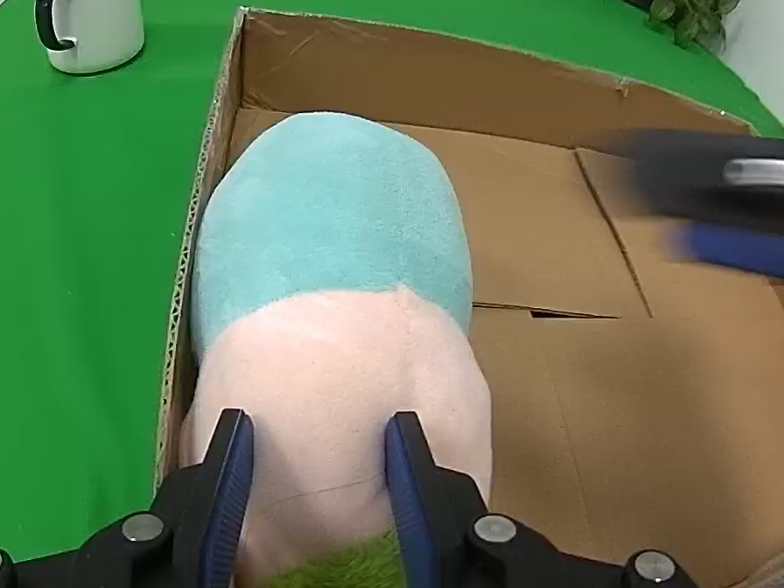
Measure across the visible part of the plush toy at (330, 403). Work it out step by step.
Actual size ~ 7.7 cm
Edges: (191, 403), (491, 403)
Size in the image = 491 - 191 = 300 px
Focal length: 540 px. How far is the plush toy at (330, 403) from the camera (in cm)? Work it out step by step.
Distance from the camera = focal length * actual size / size in the image = 540 * 7.7 / 300 = 13.9 cm
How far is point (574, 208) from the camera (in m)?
0.328
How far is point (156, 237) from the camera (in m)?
0.281
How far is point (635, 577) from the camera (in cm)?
6.2
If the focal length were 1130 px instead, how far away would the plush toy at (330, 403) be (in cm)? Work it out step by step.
Distance from the camera = focal length * actual size / size in the image = 1130 * 7.7 / 300 = 29.0 cm
